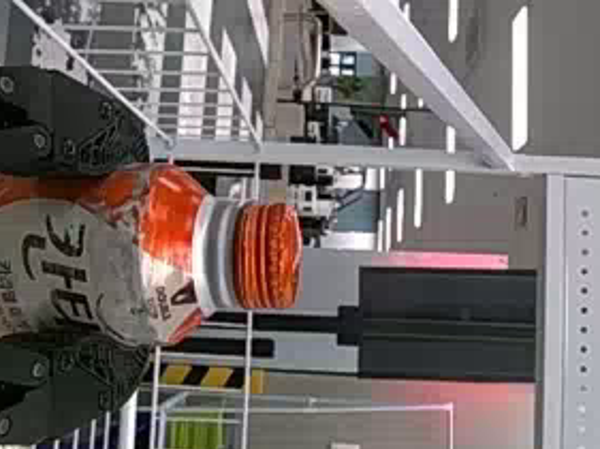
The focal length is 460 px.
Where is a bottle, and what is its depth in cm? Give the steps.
Position in the image: (118, 253)
Edge pixels: (113, 174), (113, 334)
Apparent size = 334 - 174 = 160 px
True size ≈ 4.5 cm
Depth = focal length · true size / apparent size = 460 · 4.5 / 160 = 12.9 cm
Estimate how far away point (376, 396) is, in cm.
193.8
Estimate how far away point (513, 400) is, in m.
1.887
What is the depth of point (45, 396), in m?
0.114
